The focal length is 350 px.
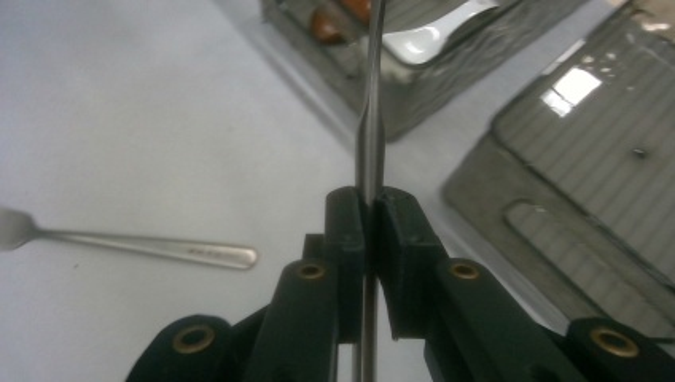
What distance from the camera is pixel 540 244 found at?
0.17 m

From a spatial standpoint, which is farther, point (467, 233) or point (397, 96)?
point (467, 233)

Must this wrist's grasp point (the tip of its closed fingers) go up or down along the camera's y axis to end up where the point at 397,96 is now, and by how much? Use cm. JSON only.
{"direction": "up", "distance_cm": 5.8}

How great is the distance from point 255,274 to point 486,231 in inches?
5.40

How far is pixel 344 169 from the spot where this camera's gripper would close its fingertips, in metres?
0.12

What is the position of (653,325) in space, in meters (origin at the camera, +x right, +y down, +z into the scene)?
(0.138, 0.059, 0.150)

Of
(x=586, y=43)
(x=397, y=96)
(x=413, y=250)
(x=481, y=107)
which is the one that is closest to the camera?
(x=413, y=250)

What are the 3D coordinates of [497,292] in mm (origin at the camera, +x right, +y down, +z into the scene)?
(28, 18, 61)

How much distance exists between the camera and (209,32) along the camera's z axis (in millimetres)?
259

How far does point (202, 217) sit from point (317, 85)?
0.392 feet

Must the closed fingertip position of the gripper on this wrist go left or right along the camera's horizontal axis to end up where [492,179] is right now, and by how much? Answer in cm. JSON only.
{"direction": "right", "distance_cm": 6.7}

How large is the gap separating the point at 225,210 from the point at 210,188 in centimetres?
1.8

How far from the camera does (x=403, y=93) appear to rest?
7.12 inches

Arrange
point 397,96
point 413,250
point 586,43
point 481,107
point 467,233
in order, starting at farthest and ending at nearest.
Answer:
point 586,43 > point 481,107 > point 467,233 > point 397,96 > point 413,250

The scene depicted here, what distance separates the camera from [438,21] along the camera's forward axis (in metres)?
0.25

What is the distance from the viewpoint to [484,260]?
0.680ft

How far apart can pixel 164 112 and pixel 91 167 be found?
0.06 metres

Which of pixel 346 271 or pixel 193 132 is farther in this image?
pixel 193 132

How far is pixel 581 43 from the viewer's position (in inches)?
10.67

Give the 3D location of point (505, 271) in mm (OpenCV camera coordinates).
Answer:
(100, 48, 205)

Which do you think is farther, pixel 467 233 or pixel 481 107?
pixel 481 107

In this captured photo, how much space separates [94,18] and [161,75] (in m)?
0.08

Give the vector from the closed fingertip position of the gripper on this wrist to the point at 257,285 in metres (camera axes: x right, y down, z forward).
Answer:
(-0.055, 0.047, 0.085)

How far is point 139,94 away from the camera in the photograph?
238mm

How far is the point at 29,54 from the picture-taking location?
0.24 meters

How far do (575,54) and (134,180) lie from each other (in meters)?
0.33

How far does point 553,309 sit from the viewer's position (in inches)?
7.78
